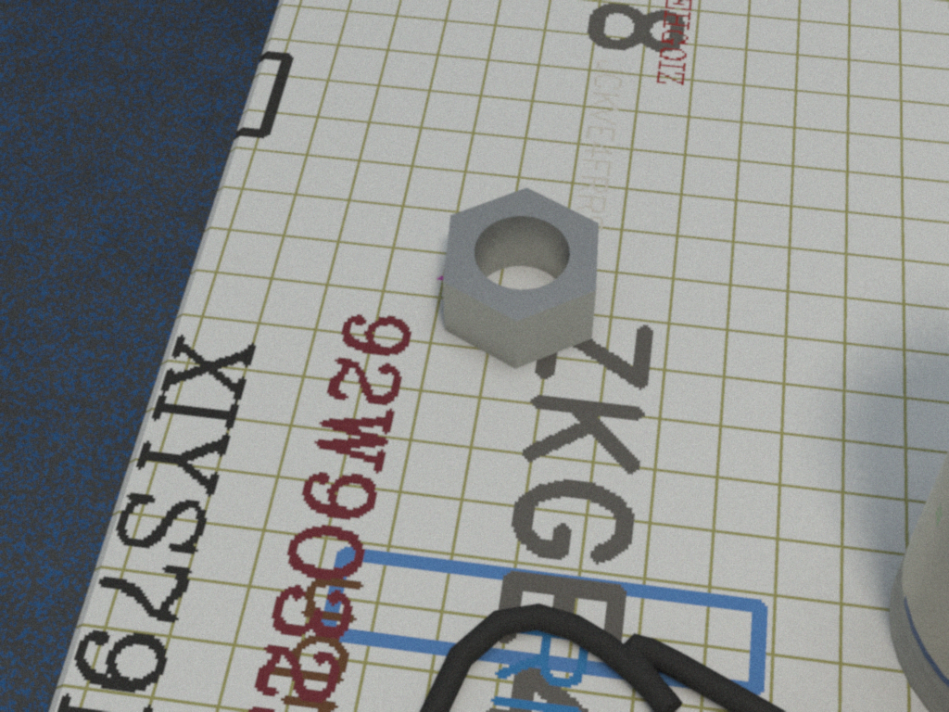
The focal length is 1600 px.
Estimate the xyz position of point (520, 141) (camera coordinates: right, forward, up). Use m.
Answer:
(0.013, 0.460, 0.062)

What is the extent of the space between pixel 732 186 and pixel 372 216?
0.332 ft

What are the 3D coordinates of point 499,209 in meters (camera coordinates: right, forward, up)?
(0.006, 0.417, 0.038)

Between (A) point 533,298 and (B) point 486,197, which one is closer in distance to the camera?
(A) point 533,298

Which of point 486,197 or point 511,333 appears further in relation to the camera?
point 486,197

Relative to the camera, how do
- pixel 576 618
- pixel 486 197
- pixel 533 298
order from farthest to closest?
pixel 486 197 > pixel 533 298 > pixel 576 618

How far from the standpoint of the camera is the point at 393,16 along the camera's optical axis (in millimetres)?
491

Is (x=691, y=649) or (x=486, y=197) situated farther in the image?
(x=486, y=197)

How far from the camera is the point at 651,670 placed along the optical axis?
0.36m

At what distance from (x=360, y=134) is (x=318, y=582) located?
0.14 m

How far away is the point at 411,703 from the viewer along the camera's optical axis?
0.36m

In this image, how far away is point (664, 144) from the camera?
1.505 feet

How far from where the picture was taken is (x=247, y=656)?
14.37 inches

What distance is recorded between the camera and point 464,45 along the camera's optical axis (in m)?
0.48

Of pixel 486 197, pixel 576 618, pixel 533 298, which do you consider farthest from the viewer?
pixel 486 197

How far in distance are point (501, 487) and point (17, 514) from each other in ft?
3.50

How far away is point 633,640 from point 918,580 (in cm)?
6.4

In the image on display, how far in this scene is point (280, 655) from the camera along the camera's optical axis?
1.198 ft

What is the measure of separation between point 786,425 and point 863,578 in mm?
45

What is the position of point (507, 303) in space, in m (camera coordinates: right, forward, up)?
(0.008, 0.399, 0.013)

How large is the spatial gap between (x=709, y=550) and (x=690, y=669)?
0.115ft

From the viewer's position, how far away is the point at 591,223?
0.41 meters

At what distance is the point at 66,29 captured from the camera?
5.691 feet
